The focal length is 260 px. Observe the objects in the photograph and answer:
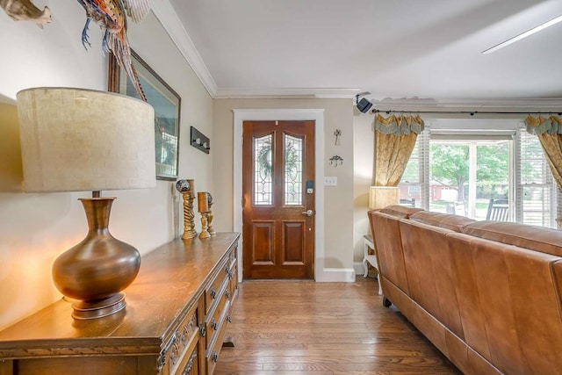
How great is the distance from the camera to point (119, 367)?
69 centimetres

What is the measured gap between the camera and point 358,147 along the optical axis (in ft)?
12.2

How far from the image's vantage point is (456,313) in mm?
1510

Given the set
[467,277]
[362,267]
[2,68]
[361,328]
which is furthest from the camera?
[362,267]

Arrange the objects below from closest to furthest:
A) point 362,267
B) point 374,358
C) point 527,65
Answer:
1. point 374,358
2. point 527,65
3. point 362,267

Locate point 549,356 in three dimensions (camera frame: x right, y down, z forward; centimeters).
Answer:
(104, 66, 102)

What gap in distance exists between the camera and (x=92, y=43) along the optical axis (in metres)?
1.10

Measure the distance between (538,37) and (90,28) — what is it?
10.3 ft

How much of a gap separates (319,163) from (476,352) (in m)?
2.28

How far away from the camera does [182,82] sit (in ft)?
7.06

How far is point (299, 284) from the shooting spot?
10.3 feet

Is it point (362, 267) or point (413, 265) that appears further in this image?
point (362, 267)

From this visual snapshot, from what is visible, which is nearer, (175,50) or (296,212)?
(175,50)

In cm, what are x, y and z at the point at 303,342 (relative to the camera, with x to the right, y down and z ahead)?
(17, 119, 199)

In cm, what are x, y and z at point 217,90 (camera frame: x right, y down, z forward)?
(-78, -120, 322)

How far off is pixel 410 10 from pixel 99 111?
201 centimetres

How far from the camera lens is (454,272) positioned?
57.1 inches

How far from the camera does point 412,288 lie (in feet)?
6.56

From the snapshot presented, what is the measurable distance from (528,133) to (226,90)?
429cm

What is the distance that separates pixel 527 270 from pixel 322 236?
7.53ft

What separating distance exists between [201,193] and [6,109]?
1.37 m

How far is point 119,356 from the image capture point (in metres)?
0.68
